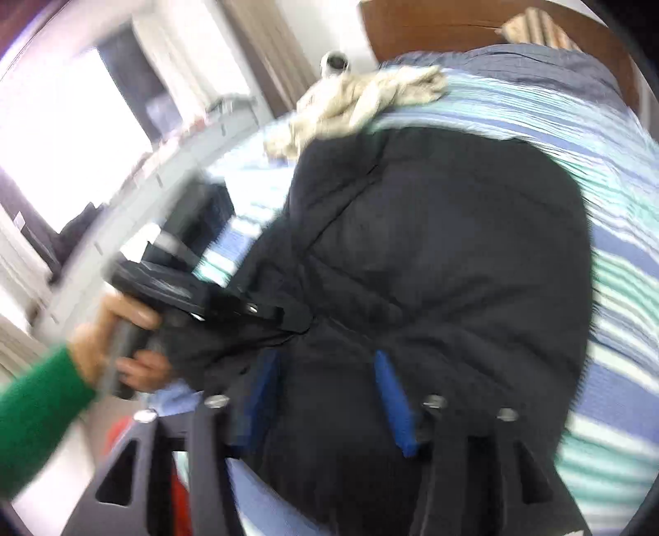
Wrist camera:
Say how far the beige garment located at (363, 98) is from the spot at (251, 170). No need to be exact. 0.36m
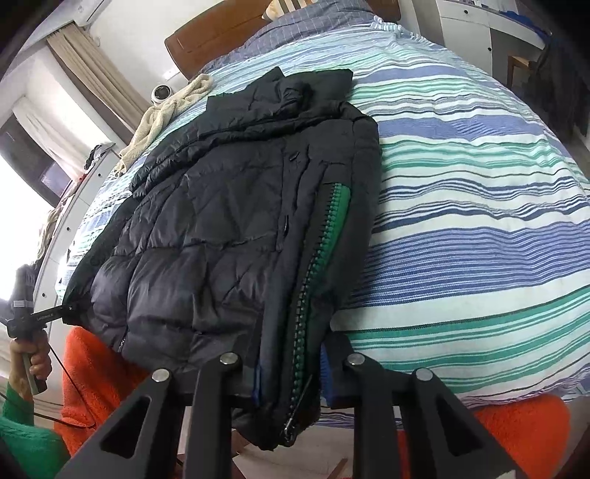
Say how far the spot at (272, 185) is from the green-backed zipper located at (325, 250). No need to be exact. 0.12m
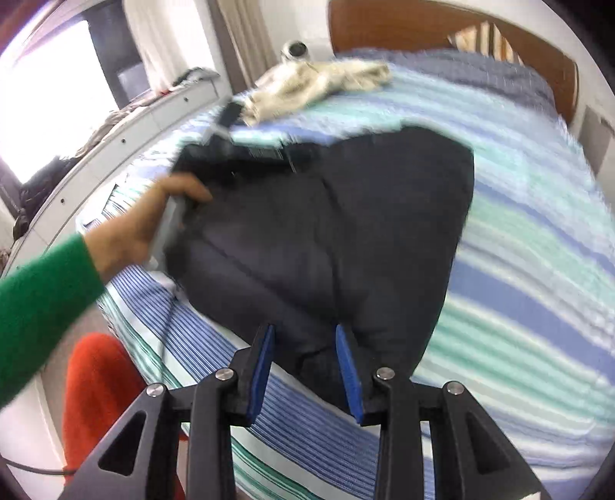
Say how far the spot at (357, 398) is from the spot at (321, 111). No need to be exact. 0.66m
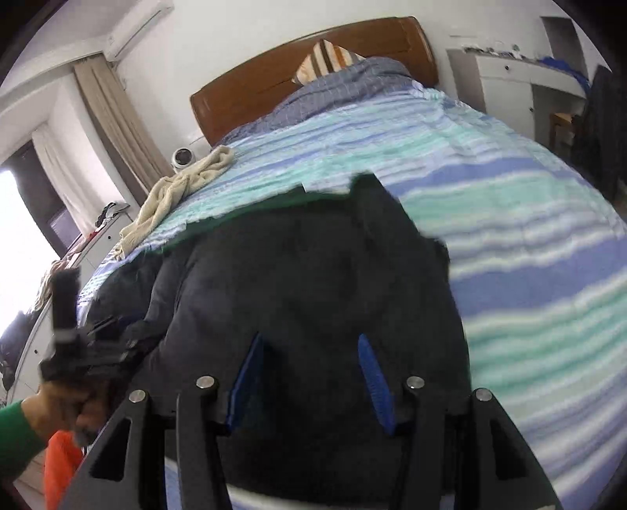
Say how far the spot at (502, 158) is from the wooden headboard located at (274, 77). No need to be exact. 1.51m
